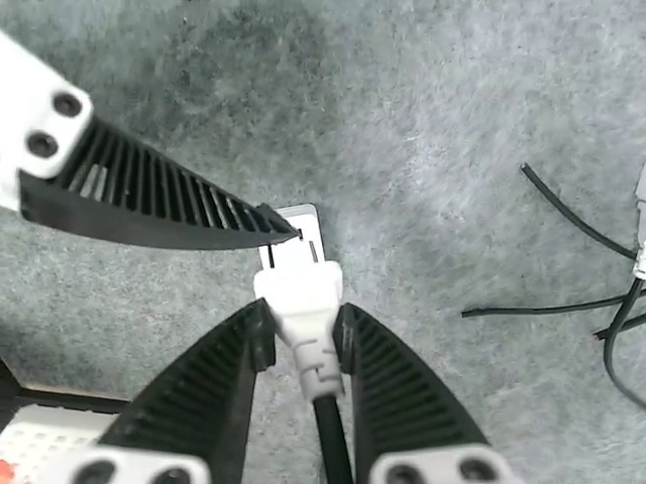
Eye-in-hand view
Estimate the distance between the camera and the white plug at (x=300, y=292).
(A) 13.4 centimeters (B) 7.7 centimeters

A

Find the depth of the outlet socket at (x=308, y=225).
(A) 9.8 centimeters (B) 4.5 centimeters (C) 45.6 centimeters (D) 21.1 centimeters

D

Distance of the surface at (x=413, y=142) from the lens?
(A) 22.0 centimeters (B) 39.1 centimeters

A

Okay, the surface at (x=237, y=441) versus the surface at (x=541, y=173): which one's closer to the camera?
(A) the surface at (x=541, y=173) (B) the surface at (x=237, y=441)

B

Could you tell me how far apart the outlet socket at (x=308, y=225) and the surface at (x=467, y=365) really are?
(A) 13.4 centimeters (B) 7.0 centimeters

A

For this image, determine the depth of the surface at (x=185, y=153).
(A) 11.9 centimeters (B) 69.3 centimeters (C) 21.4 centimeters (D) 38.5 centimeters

C

